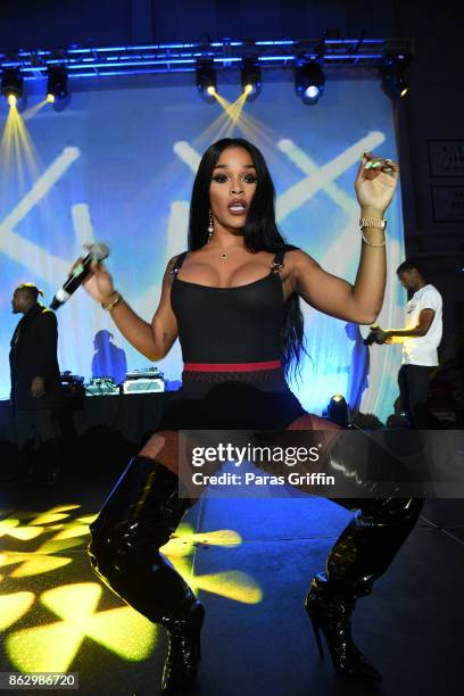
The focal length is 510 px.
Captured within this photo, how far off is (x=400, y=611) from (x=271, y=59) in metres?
6.42

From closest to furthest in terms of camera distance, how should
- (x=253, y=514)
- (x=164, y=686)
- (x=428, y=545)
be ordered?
1. (x=164, y=686)
2. (x=428, y=545)
3. (x=253, y=514)

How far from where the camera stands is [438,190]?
697cm

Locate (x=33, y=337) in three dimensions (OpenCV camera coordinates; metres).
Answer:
(-1.62, -0.09, 4.13)

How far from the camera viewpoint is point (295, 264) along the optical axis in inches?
62.4

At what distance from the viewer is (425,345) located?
165 inches

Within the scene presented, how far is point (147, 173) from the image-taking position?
6.64m

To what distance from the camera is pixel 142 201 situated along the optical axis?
261 inches

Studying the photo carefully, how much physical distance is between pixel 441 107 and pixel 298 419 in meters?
7.20

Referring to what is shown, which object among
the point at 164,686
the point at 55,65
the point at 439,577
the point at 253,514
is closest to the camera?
the point at 164,686

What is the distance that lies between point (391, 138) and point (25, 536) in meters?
6.47

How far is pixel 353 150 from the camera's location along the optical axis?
268 inches

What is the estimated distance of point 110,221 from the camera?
6617mm

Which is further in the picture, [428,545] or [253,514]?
[253,514]

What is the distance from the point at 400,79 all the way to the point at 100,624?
273 inches

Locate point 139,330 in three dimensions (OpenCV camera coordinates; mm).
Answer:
(-316, -60, 1726)

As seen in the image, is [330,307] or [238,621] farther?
[238,621]

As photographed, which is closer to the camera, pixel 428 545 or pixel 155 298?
pixel 428 545

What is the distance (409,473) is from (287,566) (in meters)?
1.13

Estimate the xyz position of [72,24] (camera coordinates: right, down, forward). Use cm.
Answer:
(-220, -446, 698)

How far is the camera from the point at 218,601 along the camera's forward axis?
1997mm

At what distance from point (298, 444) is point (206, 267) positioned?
0.62 meters

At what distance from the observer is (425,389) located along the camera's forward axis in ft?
13.7
